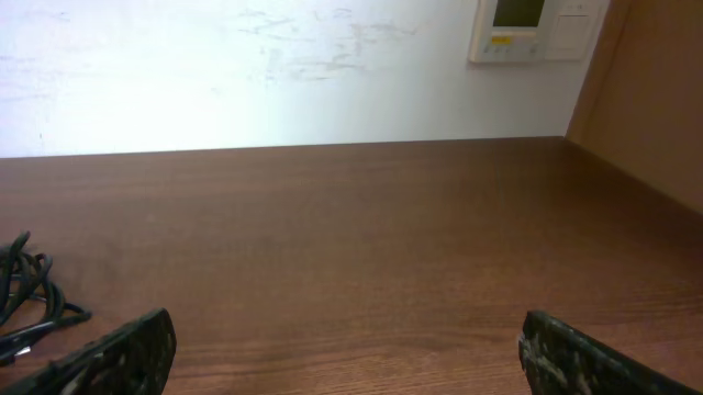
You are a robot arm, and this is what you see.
Find which of the surface at [424, 364] and the surface at [143, 157] lies farther from the camera.
That would be the surface at [143, 157].
Compute the depth of the surface at [43, 56] in camera coordinates.
Depth: 49.1 centimetres.
Which is nearer to us in this shot, the surface at [436, 203] or the surface at [532, 262]?
I'd say the surface at [532, 262].
I'd like the distance from the camera to the surface at [175, 64].
52.5 centimetres or so.
How far off is the surface at [86, 195] from whoever took this picture?
Close to 46.5 centimetres.
How much is the distance from the surface at [143, 157] to the surface at [532, 262]?
57.5 centimetres
